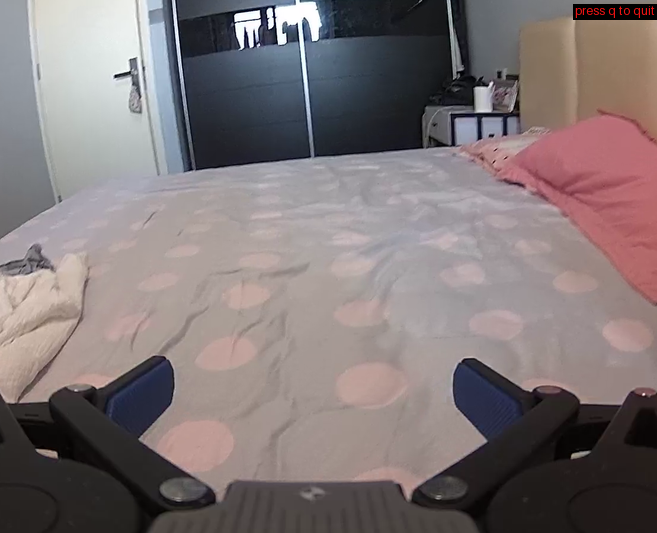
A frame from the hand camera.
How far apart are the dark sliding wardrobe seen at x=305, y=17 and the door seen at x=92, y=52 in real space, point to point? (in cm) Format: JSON {"value_cm": 135.5}
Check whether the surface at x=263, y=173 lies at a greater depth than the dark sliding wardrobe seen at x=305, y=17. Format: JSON {"value": false}
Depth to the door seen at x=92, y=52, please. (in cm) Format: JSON {"value_cm": 226.6}
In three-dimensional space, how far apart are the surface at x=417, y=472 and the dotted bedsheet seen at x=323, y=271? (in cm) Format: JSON {"value_cm": 41.9}
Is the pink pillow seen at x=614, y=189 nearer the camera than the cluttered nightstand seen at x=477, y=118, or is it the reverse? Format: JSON {"value": "pink pillow"}
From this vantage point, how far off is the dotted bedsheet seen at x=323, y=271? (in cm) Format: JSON {"value_cm": 71.2}
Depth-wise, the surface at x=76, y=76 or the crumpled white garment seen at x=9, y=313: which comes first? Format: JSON {"value": "crumpled white garment seen at x=9, y=313"}
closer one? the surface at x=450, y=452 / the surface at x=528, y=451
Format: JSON {"value": "surface at x=528, y=451"}
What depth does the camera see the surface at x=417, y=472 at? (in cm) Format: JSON {"value_cm": 33.4}
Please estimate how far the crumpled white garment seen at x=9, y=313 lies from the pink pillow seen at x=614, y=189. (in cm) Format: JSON {"value_cm": 110.7}
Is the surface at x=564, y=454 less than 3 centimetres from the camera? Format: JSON {"value": false}
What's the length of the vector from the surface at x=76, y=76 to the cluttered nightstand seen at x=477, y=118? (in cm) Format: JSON {"value_cm": 239.1}
